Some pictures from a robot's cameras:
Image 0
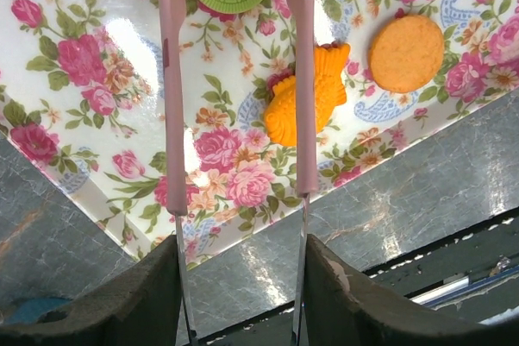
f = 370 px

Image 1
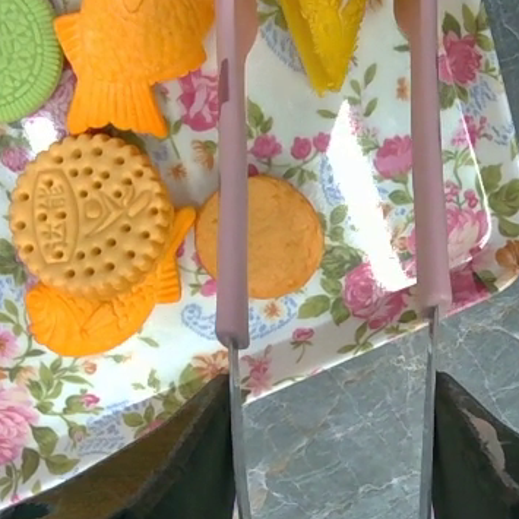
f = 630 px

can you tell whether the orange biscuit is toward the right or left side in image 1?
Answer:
left
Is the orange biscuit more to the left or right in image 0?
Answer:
right
